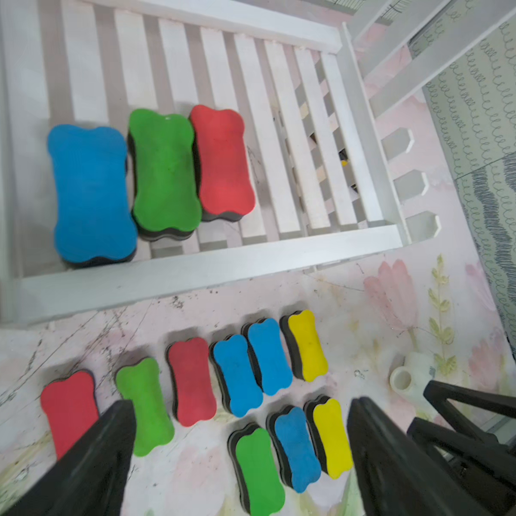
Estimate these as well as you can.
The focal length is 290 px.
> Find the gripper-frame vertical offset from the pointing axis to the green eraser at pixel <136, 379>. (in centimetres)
12.2 cm down.
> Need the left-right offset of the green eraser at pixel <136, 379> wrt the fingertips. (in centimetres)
9.3 cm to the left.
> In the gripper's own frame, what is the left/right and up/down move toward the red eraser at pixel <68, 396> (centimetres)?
14.0 cm to the left, then 11.5 cm down.
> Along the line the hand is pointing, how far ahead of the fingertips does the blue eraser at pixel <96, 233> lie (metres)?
0.071 m.
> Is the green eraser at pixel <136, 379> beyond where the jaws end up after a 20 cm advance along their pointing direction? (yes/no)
No.
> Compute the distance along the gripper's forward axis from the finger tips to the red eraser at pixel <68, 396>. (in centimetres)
9.6 cm.
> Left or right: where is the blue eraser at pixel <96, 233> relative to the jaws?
Left.
